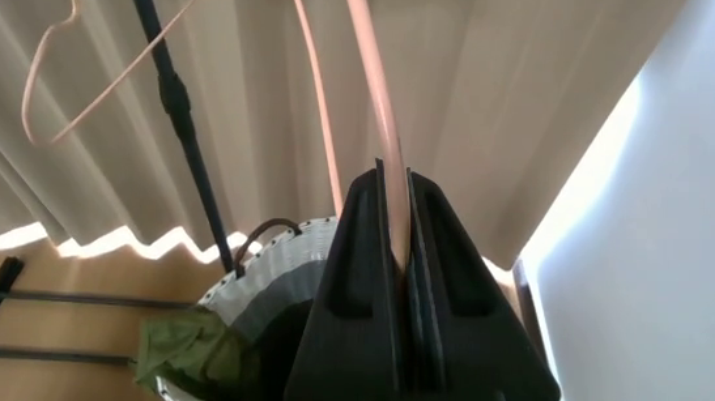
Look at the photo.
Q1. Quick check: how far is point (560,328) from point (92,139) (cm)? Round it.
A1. 116 cm

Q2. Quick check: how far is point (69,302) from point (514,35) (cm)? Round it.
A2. 126 cm

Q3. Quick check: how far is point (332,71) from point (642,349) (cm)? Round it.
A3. 76 cm

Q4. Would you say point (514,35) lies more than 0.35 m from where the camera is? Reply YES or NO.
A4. YES

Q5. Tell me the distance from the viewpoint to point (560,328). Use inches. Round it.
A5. 40 in

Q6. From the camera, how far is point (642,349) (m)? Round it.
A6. 0.74 m

